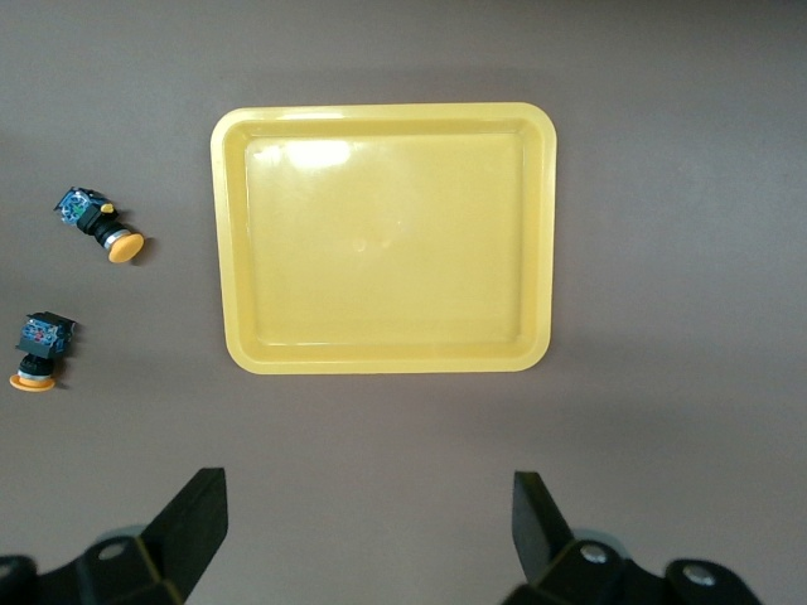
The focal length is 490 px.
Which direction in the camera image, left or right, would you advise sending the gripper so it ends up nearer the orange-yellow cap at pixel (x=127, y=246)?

left

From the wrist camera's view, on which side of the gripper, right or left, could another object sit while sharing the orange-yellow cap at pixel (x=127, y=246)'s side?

left

